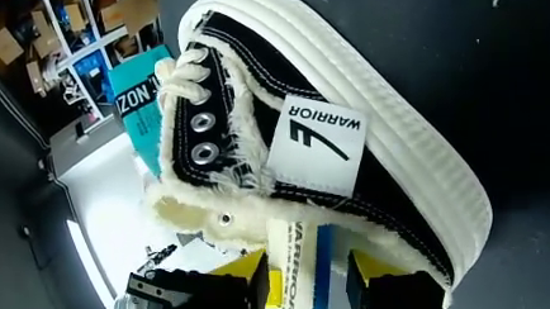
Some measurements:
Question: Would the teal box @ (136, 85) have to shift to the right or to the left to be centred horizontally in the shot?
Answer: right

Question: Is the white tag less broad than 2 cm?
Answer: Nope

Question: The teal box @ (136, 85) stays put; if you carried the white tag there, would you move it right or left across the image?
Answer: left

Question: Does the teal box @ (136, 85) have to move farther from or closer to the camera to get to the white tag?
Answer: closer

